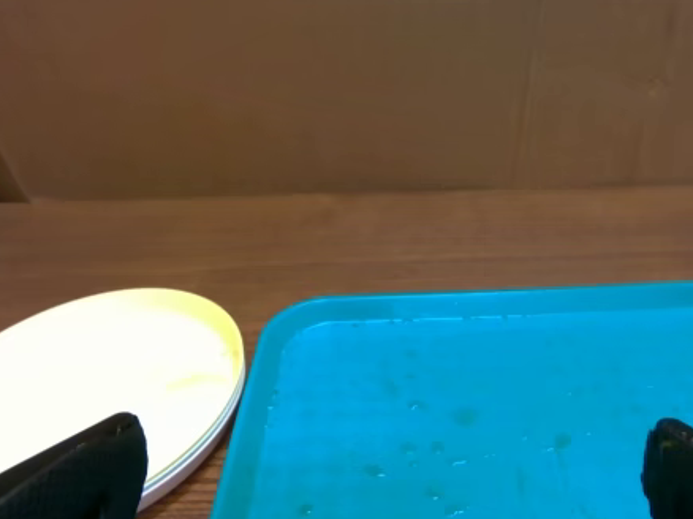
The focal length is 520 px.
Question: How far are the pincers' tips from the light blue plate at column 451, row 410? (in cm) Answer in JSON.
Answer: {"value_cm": 22.6}

